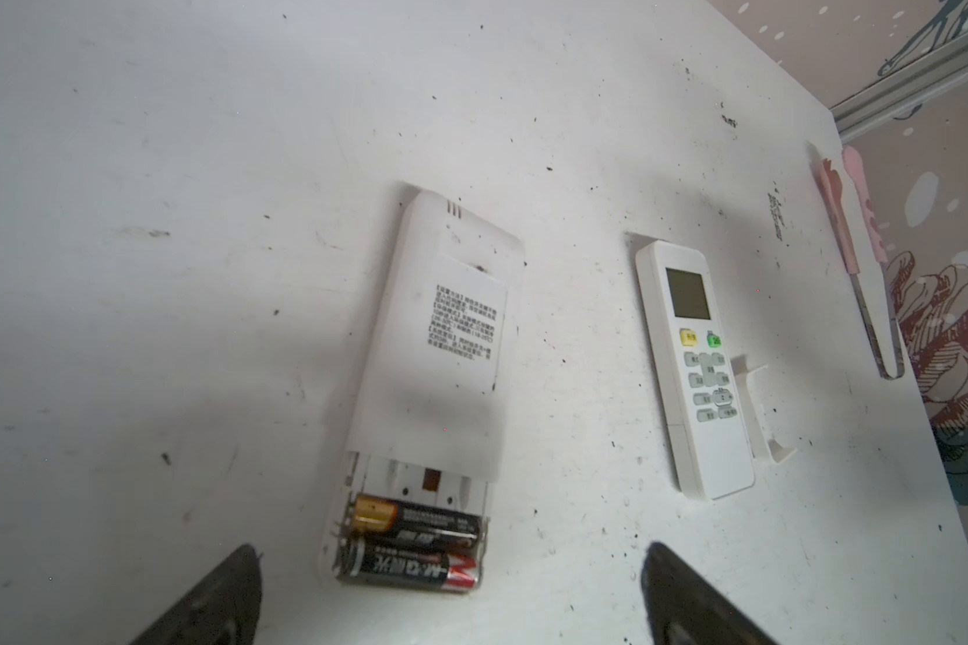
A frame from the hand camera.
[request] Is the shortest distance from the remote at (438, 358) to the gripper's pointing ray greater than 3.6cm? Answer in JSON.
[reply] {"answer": false}
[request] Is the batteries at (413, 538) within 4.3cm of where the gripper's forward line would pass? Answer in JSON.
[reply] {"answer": true}
